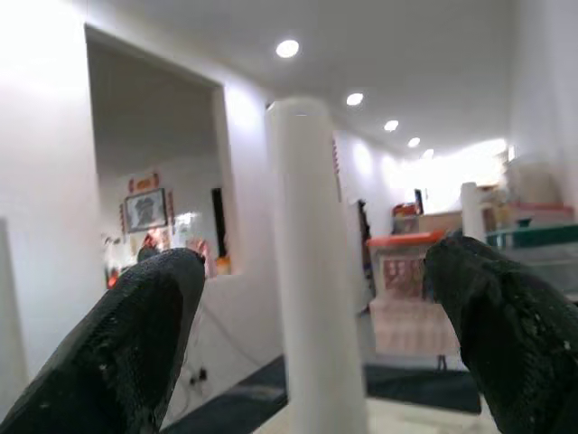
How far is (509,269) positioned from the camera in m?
0.07

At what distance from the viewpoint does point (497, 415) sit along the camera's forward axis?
0.234 ft

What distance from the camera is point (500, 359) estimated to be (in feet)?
0.23

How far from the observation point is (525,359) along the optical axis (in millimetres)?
63

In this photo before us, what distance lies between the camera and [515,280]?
0.226 feet

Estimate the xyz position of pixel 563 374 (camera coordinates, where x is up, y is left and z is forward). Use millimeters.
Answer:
(-25, -44, 57)

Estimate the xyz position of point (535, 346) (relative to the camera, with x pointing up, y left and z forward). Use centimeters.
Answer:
(-2.2, -4.2, 6.1)

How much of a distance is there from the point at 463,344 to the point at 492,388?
0.01 meters

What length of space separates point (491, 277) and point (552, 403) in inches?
0.88

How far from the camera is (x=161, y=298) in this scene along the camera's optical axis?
7.3 centimetres

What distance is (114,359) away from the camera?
0.200 feet

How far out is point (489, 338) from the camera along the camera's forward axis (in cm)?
7.1

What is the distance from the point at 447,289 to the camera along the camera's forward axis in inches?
3.46

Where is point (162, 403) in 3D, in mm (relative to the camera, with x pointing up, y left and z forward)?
(-38, 25, 73)

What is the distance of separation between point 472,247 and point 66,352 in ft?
0.28
